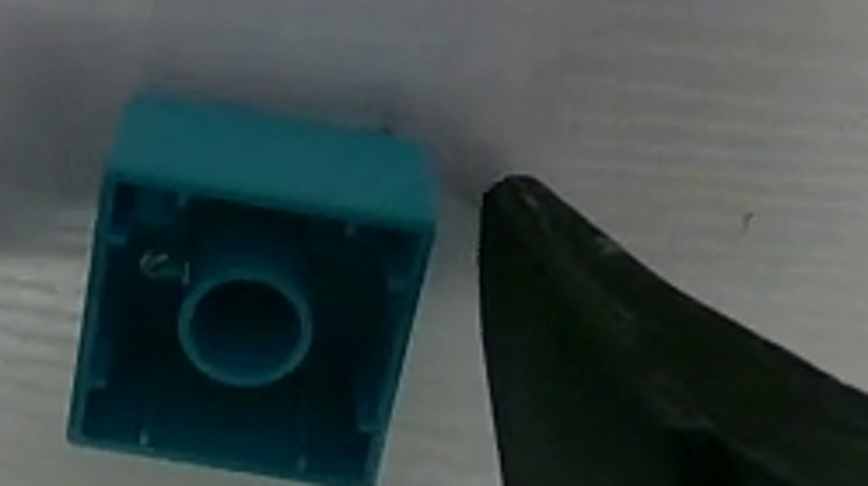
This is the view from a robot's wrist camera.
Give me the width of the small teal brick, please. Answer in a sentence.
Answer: Side to side, the width of the small teal brick is about 0.031 meters.
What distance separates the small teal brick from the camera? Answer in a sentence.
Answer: The small teal brick has a depth from the camera of 0.132 meters.
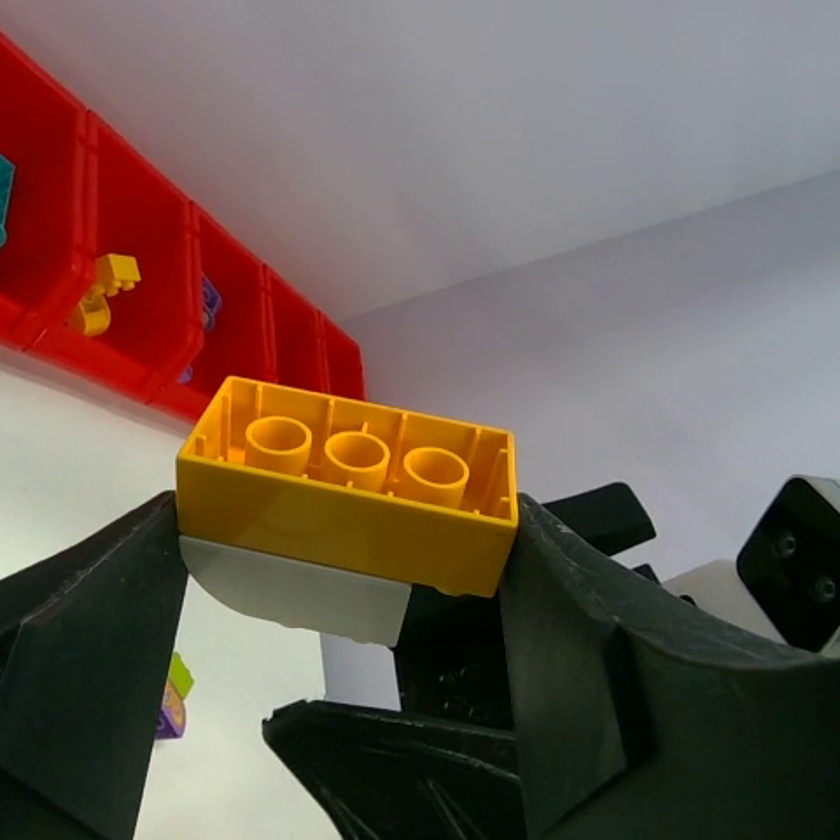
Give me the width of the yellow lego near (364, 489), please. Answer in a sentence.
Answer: Side to side, the width of the yellow lego near (364, 489) is about 0.033 meters.
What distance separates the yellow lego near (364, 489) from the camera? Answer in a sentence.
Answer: The yellow lego near (364, 489) has a depth from the camera of 0.127 meters.
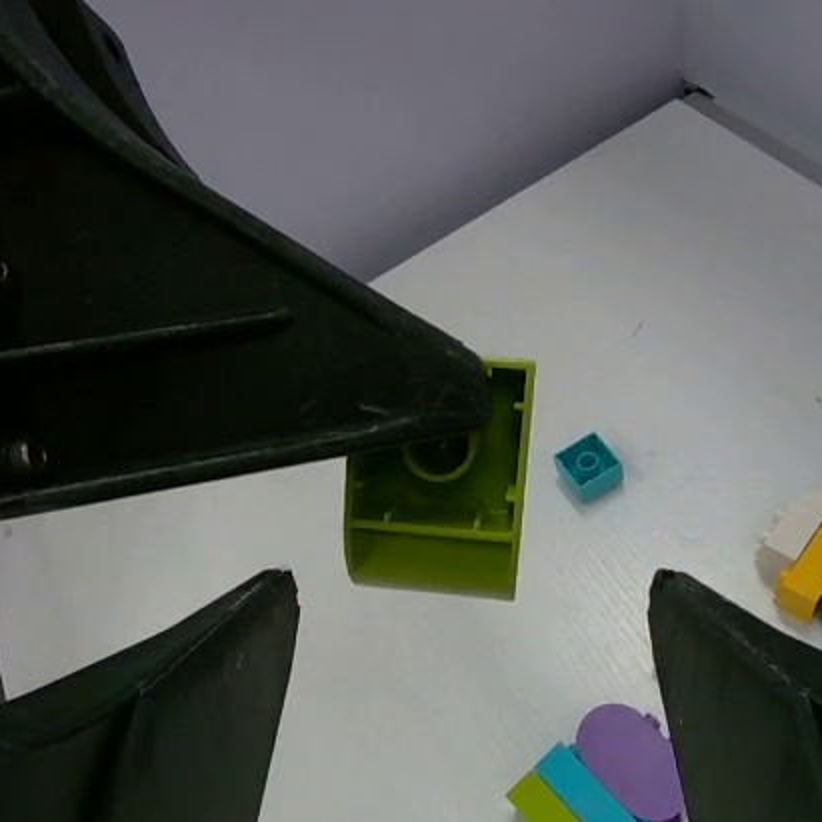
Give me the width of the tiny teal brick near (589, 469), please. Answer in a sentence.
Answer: Side to side, the width of the tiny teal brick near (589, 469) is about 0.034 meters.
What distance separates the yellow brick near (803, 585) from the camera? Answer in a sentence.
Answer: The yellow brick near (803, 585) has a depth from the camera of 0.412 meters.
